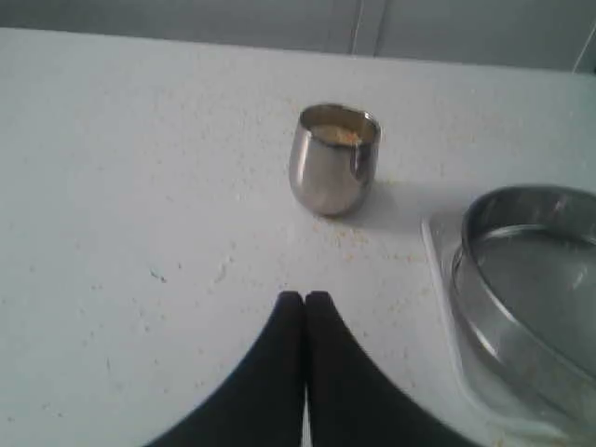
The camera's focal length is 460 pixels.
breadth of the cup at pixel <334, 160> (centimeters)	7.2
distance between the sieve at pixel <531, 278> and the cup at pixel <334, 160> (centimeters)	17.1
depth of the cup at pixel <334, 160> (centimeters)	35.2
depth of the sieve at pixel <531, 278> (centimeters)	34.6
